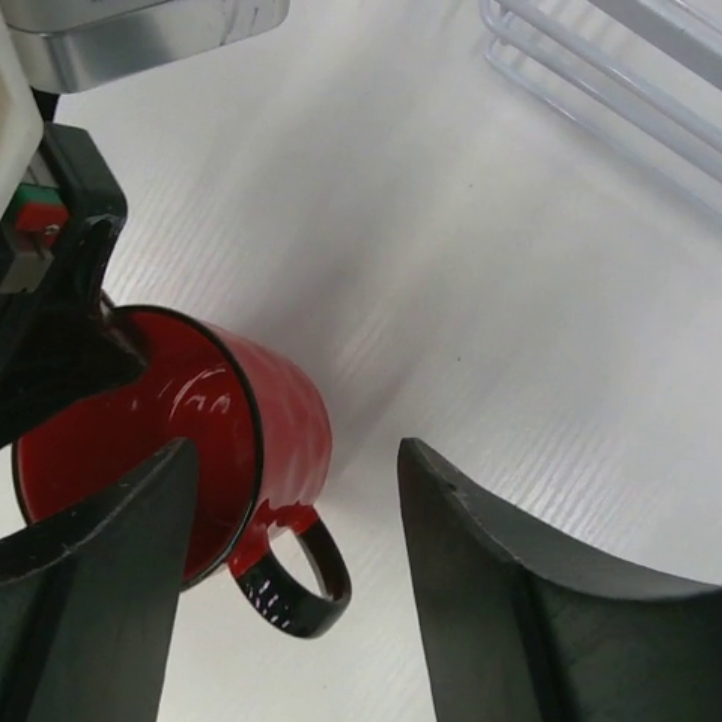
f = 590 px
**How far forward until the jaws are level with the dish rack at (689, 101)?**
14.5 centimetres

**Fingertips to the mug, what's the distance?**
9.2 centimetres

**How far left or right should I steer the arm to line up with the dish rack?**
right 15.3 centimetres

